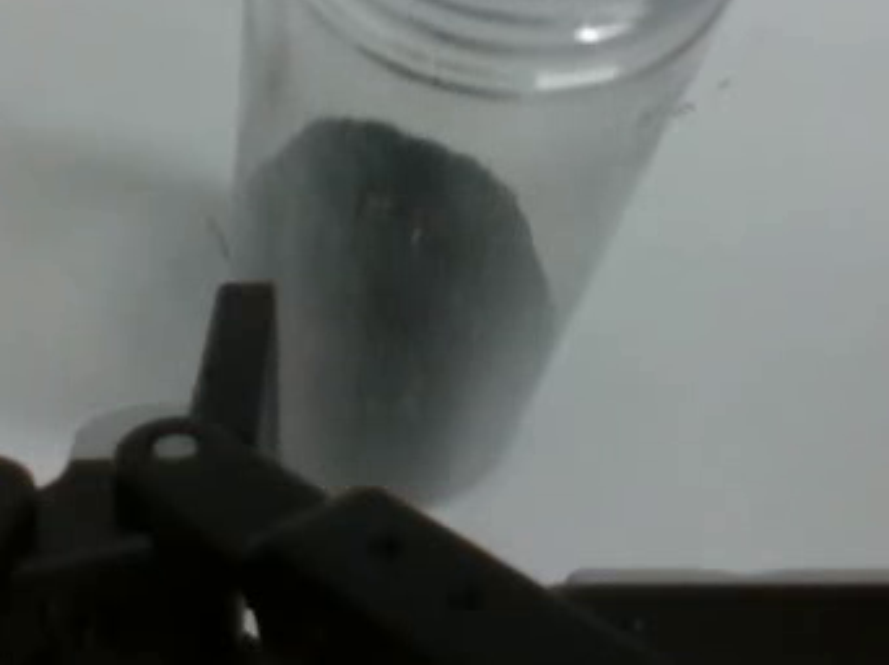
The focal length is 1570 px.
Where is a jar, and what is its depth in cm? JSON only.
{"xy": [502, 27], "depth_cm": 17.5}
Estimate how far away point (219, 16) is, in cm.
37.6
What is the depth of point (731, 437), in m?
0.334
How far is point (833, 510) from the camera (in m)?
0.328
